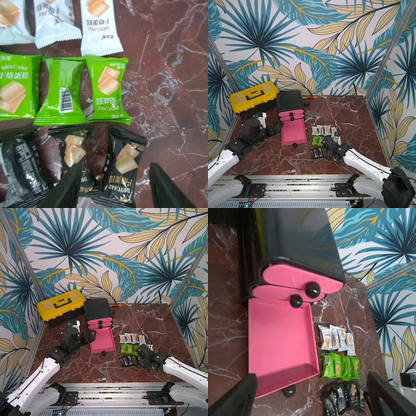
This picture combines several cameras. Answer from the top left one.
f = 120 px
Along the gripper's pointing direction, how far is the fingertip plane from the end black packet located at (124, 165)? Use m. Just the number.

0.033

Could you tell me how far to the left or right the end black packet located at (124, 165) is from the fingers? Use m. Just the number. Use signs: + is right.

+0.011

